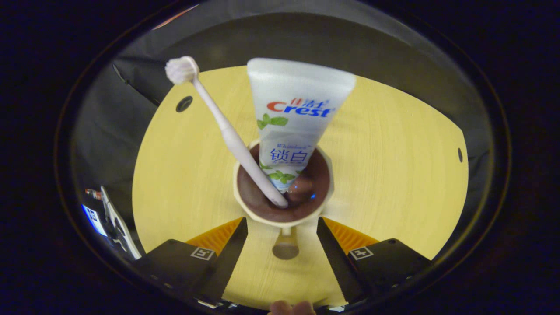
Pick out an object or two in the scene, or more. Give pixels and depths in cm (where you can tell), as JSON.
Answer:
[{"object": "cup", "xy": [309, 199]}, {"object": "pale wood-grain desktop", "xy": [393, 175], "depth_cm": 18.5}, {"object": "smooth white toothpaste", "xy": [295, 122]}, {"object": "slim pinkish toothbrush", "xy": [227, 133]}]

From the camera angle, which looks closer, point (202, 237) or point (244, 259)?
point (202, 237)

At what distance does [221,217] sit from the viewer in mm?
192

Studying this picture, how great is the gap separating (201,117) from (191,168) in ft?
0.40

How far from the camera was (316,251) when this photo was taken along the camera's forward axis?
6.87 inches

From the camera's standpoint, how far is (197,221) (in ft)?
0.64

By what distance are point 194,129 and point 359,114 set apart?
1.052 ft

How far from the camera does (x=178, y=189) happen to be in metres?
0.21

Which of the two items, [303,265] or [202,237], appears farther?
[303,265]

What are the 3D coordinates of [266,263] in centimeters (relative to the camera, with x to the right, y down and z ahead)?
(-2.5, 19.4, 17.4)

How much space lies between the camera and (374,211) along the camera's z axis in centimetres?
17.6

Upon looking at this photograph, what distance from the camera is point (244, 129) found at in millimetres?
222

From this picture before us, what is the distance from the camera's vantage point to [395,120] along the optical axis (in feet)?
0.69

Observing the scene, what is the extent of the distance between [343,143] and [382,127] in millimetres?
102

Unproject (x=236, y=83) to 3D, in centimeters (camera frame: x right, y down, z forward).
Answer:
(-9.7, -19.2, 25.0)

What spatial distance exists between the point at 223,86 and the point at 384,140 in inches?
13.85

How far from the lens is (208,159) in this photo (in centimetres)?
21.5

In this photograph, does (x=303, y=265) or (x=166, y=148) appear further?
(x=166, y=148)
